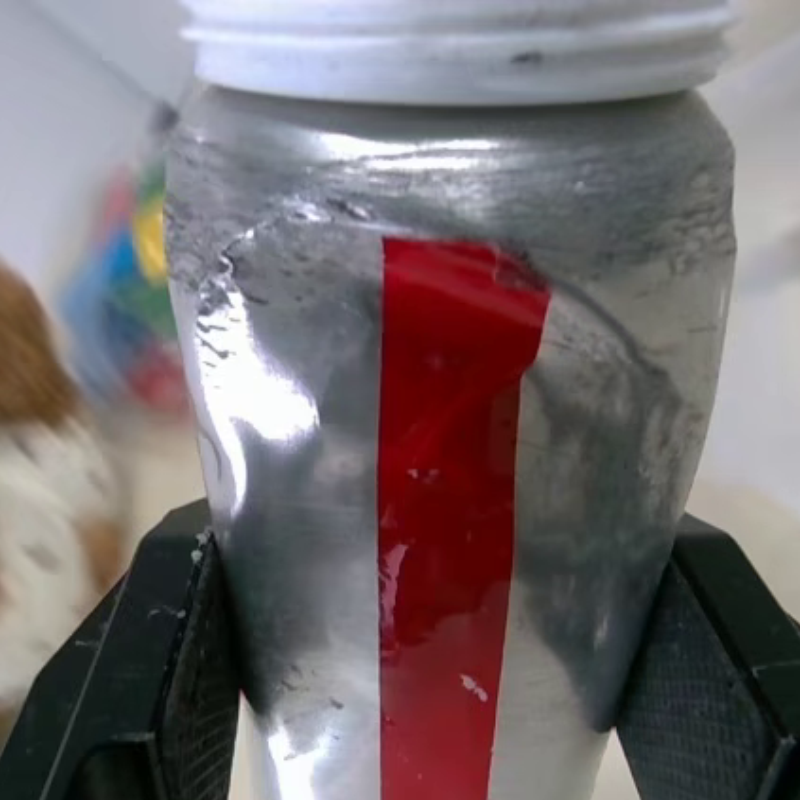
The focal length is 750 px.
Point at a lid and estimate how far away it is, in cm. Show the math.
Position in the image: (384, 52)
Opposite edges: (197, 52), (723, 52)
Size in pixels = 723 - 197 = 526 px
True size ≈ 4.0 cm
Depth = focal length · true size / size in pixels = 750 · 4.0 / 526 = 5.7 cm
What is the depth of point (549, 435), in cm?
5.8
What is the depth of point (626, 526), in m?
0.065
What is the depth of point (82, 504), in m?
0.278
